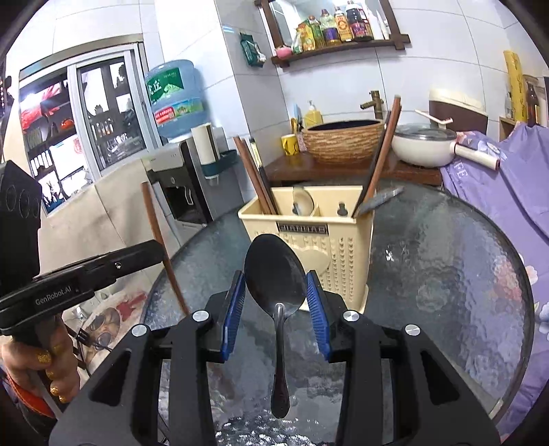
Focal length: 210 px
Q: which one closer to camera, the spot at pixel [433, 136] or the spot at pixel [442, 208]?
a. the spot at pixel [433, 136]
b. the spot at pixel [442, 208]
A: b
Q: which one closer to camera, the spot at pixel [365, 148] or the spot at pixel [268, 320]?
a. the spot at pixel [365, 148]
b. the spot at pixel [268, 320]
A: b
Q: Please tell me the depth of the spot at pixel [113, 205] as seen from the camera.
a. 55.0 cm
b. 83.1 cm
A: b
